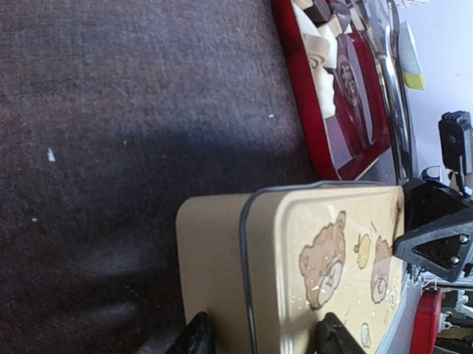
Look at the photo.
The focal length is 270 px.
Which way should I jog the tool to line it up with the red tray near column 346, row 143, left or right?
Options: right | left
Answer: right
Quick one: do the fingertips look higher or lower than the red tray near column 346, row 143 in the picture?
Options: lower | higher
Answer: lower
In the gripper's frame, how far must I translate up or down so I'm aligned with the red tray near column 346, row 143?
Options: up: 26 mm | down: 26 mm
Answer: up: 26 mm
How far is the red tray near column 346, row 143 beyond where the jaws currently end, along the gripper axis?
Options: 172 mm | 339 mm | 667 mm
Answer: 172 mm
